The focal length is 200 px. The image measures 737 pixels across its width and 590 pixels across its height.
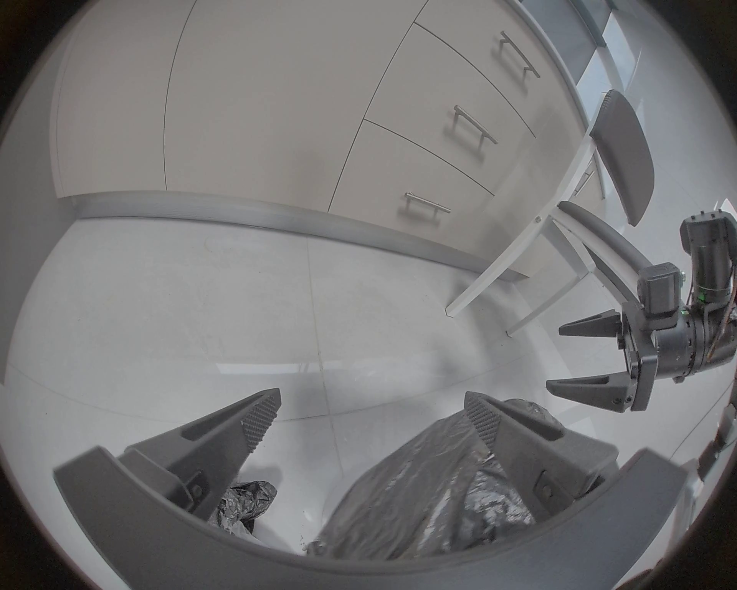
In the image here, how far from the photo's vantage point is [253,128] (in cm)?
26.3

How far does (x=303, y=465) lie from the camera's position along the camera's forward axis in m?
0.214

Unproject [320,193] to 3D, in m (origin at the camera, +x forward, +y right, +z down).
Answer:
(0.409, -0.106, -0.228)

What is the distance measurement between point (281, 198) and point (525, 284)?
4.478ft

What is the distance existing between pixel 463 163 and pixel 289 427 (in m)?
0.655

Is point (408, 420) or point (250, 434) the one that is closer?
point (250, 434)

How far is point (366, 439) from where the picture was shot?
0.272 meters

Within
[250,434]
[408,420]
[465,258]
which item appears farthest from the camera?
[465,258]

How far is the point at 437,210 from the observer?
0.519 metres

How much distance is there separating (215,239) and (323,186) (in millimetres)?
290

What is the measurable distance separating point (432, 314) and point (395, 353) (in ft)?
0.664

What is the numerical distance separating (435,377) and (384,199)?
43.6cm

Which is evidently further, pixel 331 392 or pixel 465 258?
pixel 465 258

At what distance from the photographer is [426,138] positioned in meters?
0.353

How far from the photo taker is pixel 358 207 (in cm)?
46.3

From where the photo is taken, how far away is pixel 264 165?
12.80 inches

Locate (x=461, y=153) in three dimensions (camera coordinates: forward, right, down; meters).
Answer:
(0.392, 0.227, -0.344)

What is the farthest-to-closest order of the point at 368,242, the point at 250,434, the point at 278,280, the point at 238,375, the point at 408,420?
the point at 368,242, the point at 278,280, the point at 408,420, the point at 238,375, the point at 250,434

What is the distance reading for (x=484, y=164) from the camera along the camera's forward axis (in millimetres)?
421

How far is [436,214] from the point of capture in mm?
531

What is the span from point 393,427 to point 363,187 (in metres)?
0.494

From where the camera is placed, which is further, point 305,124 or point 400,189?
point 400,189

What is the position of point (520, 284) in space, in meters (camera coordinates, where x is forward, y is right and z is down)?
(1.078, 0.979, -0.068)
